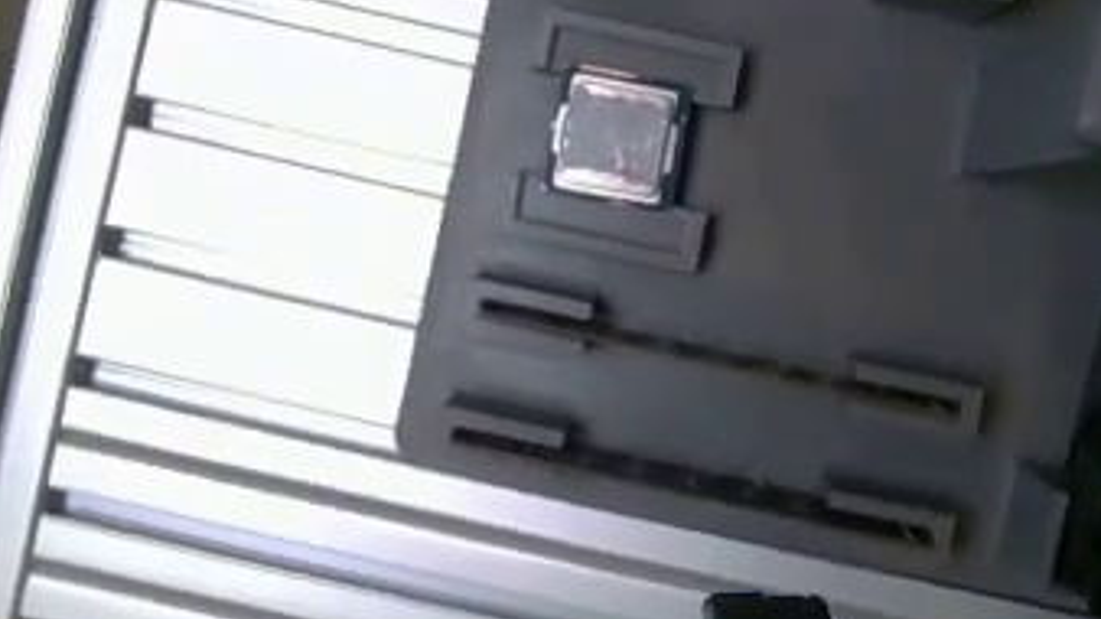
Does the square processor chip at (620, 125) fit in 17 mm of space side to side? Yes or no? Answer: No
